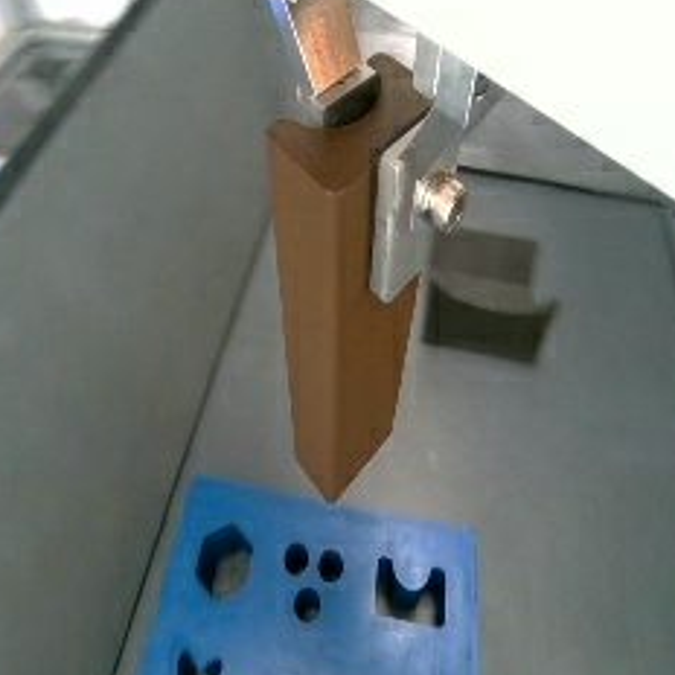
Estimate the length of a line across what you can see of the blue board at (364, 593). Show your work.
Real span ≈ 22.7 cm
Endpoints: (164, 593), (475, 593)
Span in the image = 475 - 164 = 311 px
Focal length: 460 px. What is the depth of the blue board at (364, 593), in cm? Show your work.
Distance = focal length · real span / span in the image = 460 · 22.7 / 311 = 33.6 cm
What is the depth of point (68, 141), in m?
0.407
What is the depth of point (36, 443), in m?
0.342
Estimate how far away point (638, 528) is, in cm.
39.8
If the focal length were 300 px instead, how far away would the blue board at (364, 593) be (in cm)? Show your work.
Distance = focal length · real span / span in the image = 300 · 22.7 / 311 = 21.9 cm
